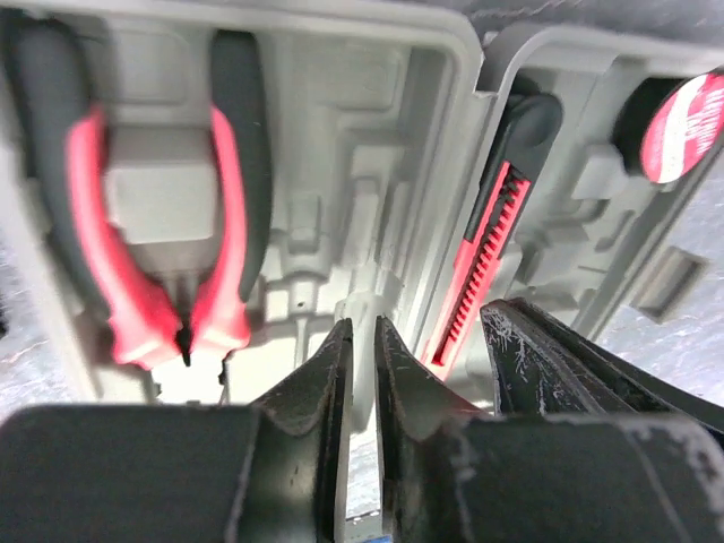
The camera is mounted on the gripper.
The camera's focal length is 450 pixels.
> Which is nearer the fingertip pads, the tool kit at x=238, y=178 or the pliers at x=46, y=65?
the tool kit
